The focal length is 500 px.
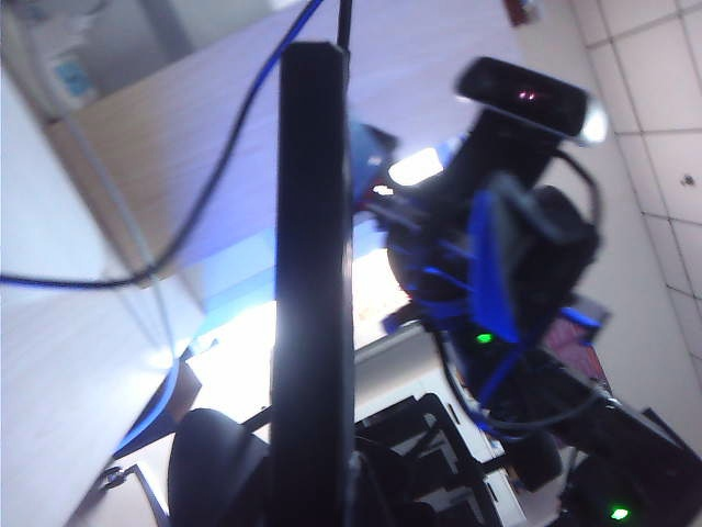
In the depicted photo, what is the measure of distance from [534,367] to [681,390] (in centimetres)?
404.5

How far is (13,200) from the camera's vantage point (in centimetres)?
35.2

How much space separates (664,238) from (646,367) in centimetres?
94.1

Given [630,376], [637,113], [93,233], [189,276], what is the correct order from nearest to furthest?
[93,233] → [189,276] → [637,113] → [630,376]

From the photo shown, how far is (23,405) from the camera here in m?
0.35

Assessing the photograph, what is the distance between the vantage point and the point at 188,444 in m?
1.05

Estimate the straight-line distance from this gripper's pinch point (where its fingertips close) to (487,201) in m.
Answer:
0.11

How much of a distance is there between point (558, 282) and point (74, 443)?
364mm

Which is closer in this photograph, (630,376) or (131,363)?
(131,363)

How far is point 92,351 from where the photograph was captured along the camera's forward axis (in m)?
0.45

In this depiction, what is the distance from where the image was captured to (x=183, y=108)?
21.04 inches

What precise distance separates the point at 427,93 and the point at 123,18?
380 millimetres

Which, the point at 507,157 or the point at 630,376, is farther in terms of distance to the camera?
the point at 630,376

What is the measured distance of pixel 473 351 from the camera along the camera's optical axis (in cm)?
34.0

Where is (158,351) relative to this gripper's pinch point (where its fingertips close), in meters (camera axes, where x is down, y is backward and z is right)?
(0.058, -0.459, -0.214)

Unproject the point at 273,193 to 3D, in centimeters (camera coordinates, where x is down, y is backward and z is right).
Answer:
(-8.0, -56.3, -9.8)

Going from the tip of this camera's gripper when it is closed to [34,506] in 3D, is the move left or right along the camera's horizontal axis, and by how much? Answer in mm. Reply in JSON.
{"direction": "left", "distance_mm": 199}

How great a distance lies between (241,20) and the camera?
619 mm

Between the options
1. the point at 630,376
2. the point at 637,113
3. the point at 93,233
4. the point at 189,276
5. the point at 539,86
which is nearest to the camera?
the point at 539,86

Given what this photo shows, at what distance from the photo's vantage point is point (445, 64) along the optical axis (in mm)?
539

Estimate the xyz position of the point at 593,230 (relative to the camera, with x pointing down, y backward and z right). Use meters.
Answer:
(-0.016, -0.227, 0.106)

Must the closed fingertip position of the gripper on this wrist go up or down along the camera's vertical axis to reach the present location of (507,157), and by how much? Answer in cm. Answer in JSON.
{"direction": "up", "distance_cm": 9.5}

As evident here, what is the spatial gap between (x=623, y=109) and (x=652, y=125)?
8.40 inches

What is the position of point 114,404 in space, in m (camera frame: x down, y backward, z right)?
(0.123, -0.442, -0.217)

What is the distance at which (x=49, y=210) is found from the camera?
424 millimetres

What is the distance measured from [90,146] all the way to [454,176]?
0.44m

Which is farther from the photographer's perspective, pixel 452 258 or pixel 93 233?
pixel 93 233
